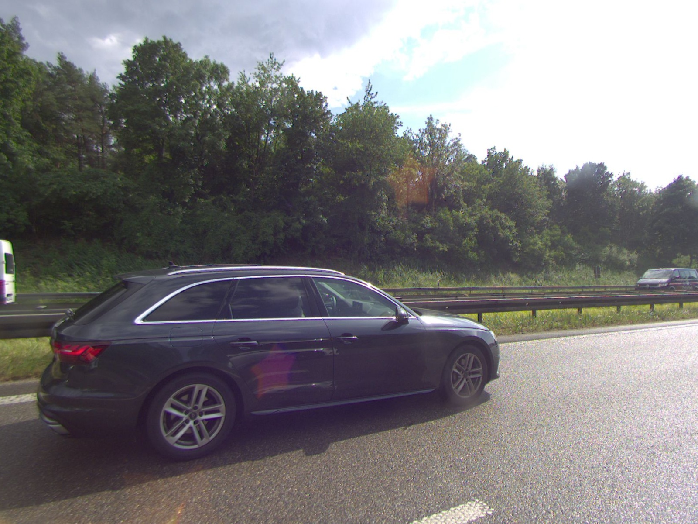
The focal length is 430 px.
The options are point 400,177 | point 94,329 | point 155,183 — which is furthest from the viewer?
point 400,177

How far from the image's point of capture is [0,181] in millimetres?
27737

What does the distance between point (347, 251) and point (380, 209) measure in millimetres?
6188

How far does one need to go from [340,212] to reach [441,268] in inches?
451

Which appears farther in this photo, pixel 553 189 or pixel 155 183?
pixel 553 189

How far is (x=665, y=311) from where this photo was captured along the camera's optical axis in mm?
13436

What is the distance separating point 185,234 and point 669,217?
66.3m

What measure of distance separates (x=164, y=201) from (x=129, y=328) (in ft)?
113

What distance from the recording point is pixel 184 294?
3410 mm

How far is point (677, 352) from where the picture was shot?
7.63m

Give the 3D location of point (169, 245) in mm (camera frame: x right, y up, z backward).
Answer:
(-13325, 1199, -32278)

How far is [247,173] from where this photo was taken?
40.4 metres

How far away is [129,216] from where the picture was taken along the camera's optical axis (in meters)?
31.6

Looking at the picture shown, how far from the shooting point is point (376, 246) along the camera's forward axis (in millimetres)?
40254

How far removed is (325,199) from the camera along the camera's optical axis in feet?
148

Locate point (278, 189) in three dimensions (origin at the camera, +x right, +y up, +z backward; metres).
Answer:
(-6.08, 5.98, -37.19)

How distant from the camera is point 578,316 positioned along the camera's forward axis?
11.2m

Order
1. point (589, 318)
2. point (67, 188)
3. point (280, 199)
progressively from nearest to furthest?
point (589, 318) < point (67, 188) < point (280, 199)

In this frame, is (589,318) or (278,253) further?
(278,253)

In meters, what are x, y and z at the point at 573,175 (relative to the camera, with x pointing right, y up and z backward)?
(34.01, 12.64, -64.18)

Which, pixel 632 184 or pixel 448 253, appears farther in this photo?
pixel 632 184

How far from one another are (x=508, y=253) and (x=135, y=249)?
126ft

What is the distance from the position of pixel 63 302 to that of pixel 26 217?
31.8 meters
